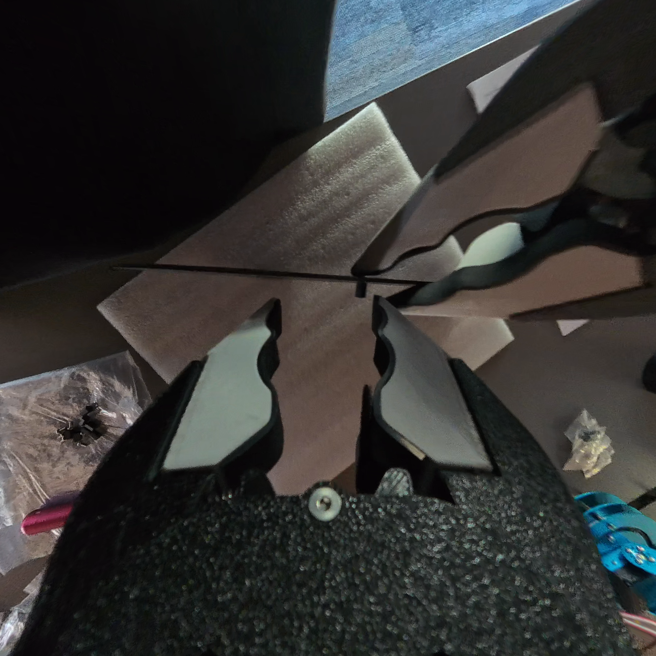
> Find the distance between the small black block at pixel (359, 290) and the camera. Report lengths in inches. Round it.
I'd estimate 6in.
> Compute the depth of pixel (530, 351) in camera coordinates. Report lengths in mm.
Pixel (530, 351) sits about 316mm away.
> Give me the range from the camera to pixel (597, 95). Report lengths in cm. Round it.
It's about 7cm away.
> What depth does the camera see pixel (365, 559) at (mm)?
Estimated at 45mm.
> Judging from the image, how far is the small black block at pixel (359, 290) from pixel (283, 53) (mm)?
My estimate is 139mm.
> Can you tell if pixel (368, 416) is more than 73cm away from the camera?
nope
